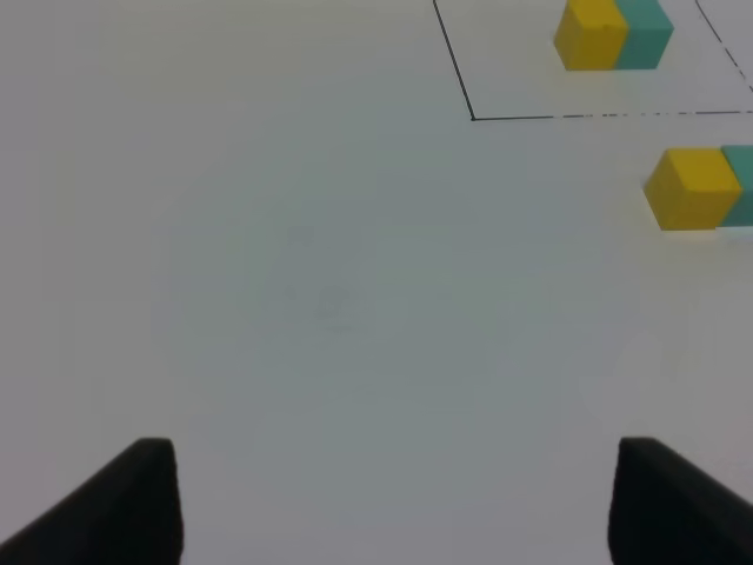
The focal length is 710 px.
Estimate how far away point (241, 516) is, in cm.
35.1
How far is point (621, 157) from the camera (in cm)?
53.1
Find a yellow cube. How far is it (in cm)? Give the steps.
Location: (692, 187)
Endpoints: (645, 189), (741, 189)
Apparent size = 741 - 645 = 96 px
Real size: about 6.2 cm
Distance = focal length * real size / apparent size = 710 * 6.2 / 96 = 45.9 cm
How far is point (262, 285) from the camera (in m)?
0.437
